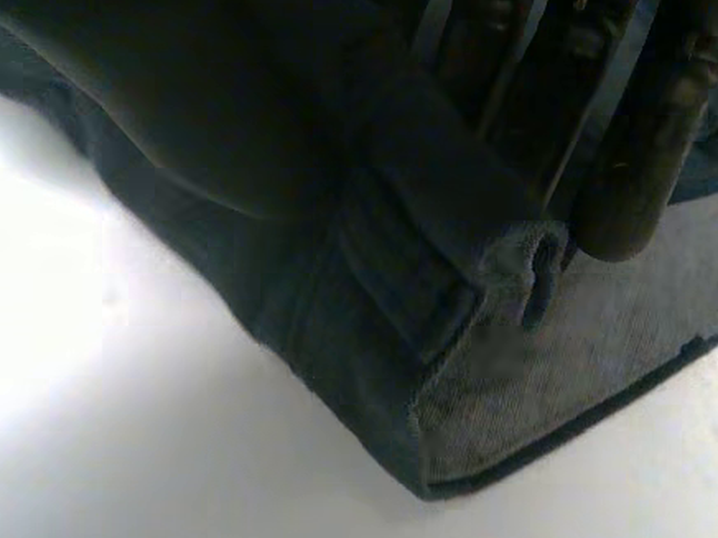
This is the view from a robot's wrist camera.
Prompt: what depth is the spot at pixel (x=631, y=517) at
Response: 14.7 cm

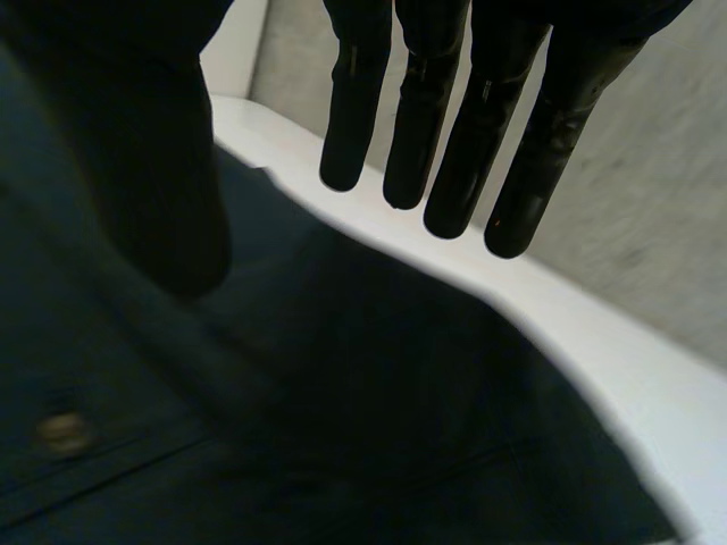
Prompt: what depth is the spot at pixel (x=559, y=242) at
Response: 63.6 cm

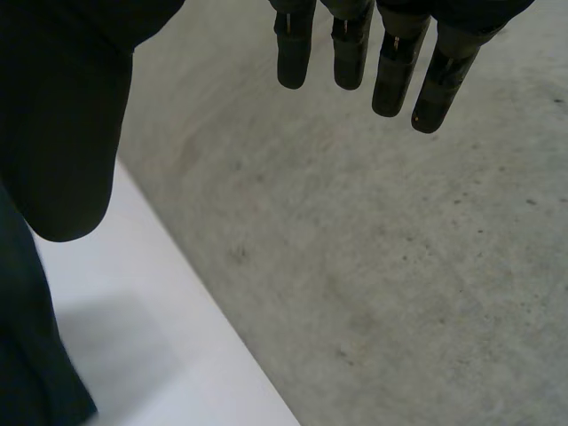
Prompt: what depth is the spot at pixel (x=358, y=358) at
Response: 49.5 cm

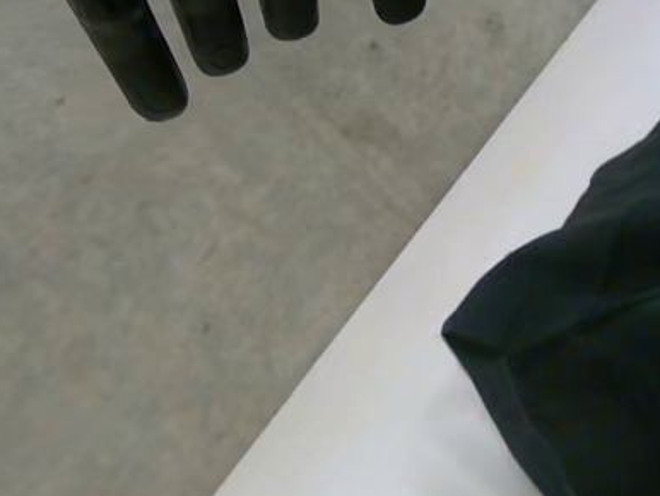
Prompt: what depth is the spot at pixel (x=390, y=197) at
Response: 66.5 cm

